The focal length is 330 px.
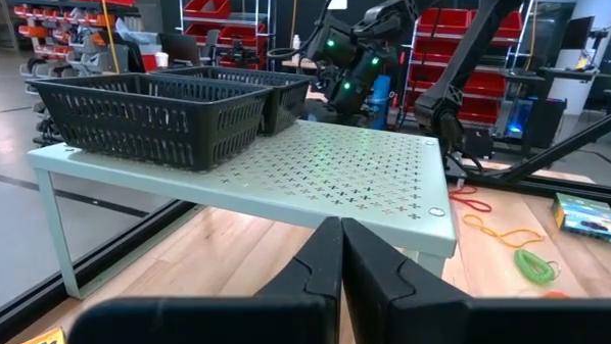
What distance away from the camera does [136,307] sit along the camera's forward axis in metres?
0.035

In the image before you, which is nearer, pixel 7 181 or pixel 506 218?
pixel 506 218

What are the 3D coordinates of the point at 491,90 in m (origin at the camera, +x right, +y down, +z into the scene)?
(2.119, -0.929, 3.713)

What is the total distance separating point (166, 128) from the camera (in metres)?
0.236

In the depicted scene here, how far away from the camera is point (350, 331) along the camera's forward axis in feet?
1.007

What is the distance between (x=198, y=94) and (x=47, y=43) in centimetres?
326.1

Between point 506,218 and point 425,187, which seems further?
point 506,218

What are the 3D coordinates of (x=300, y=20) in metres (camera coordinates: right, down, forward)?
(-0.056, -1.837, 4.039)

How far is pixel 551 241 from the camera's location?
476 mm

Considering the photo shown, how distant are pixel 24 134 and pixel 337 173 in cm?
417.0

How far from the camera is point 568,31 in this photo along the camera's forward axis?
3.267m

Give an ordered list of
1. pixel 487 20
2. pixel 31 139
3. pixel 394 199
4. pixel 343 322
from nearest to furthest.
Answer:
pixel 394 199, pixel 343 322, pixel 487 20, pixel 31 139

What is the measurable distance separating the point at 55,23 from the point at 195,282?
10.469 ft

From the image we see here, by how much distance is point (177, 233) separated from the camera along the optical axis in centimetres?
44.9

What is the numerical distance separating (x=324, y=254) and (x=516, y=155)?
14.061 ft

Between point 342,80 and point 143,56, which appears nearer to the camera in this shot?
point 342,80

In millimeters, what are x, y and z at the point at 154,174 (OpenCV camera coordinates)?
(-109, 2, 241)

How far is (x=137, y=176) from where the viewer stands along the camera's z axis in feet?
0.778

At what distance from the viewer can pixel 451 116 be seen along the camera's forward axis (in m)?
0.625

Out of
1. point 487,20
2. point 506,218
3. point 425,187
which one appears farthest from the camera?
point 487,20

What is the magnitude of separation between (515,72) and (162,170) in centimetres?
404.5

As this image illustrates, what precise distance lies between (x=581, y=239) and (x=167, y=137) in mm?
586

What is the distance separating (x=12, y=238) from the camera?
180.4 cm
